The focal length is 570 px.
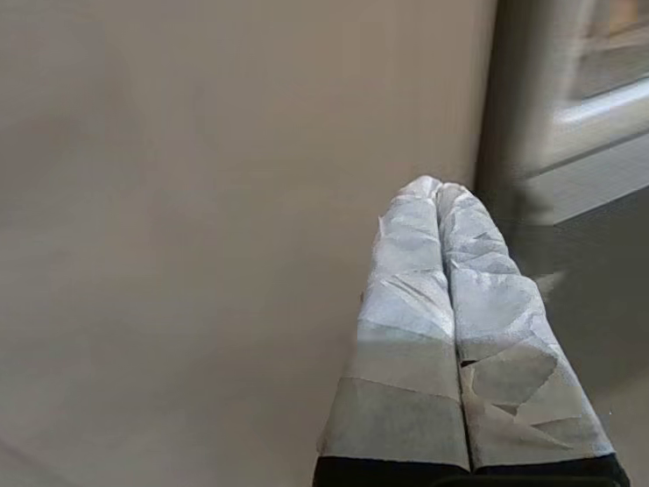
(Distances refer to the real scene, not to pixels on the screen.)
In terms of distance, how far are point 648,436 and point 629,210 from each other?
2.498ft

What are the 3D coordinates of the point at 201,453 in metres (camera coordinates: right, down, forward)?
(-0.170, 0.291, 0.831)

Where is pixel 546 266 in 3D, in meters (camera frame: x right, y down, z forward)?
(0.232, 0.023, 0.584)

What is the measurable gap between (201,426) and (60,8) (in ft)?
1.87

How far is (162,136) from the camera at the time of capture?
405mm

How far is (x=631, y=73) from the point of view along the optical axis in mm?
551

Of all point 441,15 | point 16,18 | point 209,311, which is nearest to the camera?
point 16,18

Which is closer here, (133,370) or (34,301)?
(34,301)

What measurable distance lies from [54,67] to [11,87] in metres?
0.03

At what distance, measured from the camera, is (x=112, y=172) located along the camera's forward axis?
413 mm

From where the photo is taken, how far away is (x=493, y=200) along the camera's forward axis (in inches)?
23.66

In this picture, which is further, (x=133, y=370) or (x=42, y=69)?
(x=133, y=370)

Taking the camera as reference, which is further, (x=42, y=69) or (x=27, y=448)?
(x=27, y=448)

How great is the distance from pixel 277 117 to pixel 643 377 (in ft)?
3.63

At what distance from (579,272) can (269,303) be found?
13.86 inches

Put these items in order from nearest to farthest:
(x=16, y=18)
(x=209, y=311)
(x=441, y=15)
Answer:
1. (x=16, y=18)
2. (x=441, y=15)
3. (x=209, y=311)

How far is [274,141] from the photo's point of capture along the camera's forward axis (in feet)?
1.46

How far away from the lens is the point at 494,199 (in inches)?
23.60

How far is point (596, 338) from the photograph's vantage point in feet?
2.86

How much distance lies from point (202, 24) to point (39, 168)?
14.3 centimetres

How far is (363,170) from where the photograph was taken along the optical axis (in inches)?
20.02

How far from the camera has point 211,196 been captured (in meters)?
0.47

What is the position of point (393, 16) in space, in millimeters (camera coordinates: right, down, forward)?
(48, -160, 395)
